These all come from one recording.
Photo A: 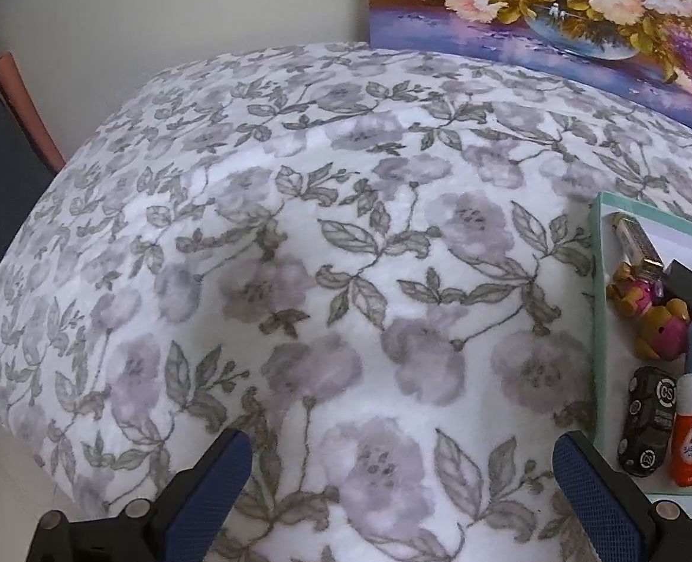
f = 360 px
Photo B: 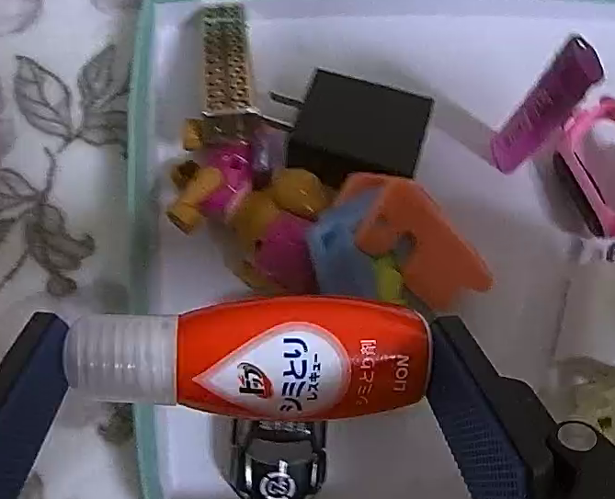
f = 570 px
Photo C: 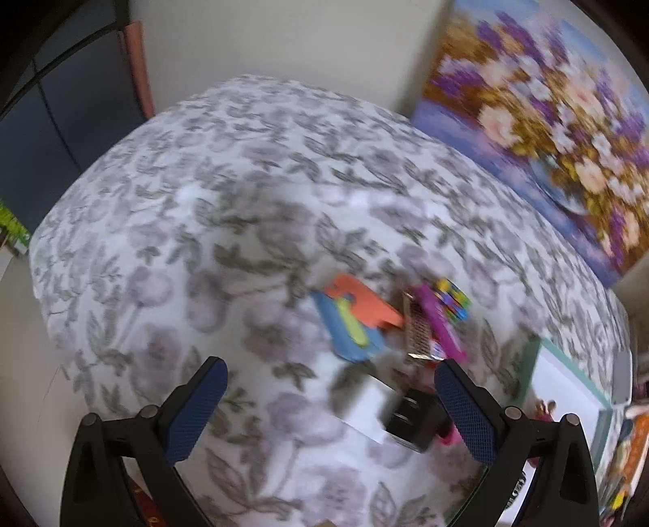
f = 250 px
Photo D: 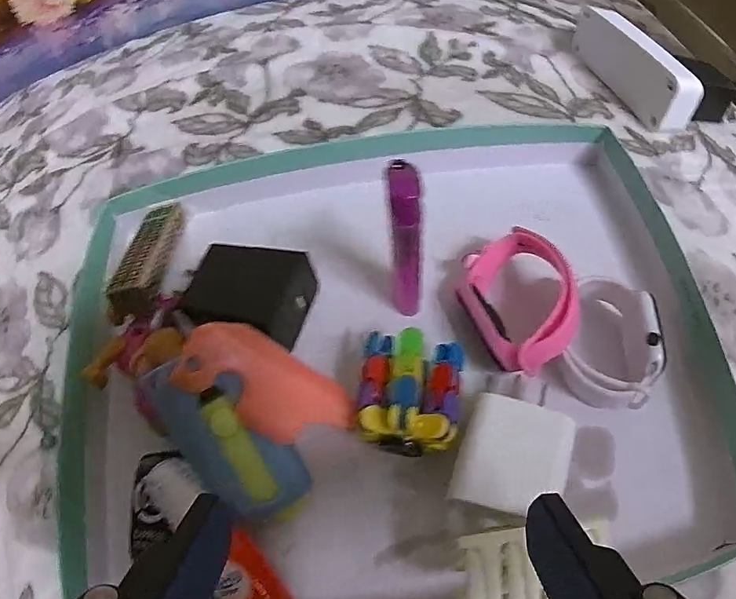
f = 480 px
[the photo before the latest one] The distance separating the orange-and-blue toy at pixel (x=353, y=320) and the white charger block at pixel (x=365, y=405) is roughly 2.7 inches.
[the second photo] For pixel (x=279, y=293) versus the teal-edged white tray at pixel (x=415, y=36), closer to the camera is pixel (x=279, y=293).
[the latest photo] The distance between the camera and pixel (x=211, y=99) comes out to 12.7 inches.
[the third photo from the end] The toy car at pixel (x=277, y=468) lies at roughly 7.1 inches from the camera.
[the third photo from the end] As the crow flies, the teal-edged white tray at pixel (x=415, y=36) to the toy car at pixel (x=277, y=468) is 7.9 inches.
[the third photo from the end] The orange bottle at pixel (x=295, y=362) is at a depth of 4.3 inches.
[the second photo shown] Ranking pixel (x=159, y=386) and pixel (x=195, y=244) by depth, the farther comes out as pixel (x=195, y=244).
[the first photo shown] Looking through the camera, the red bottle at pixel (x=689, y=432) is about 5.0 inches away.
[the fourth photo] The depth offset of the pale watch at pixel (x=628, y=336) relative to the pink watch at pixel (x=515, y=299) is -1.2 inches.
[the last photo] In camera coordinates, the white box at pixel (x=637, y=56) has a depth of 10.4 inches.
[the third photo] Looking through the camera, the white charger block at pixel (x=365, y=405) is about 6.5 inches away.
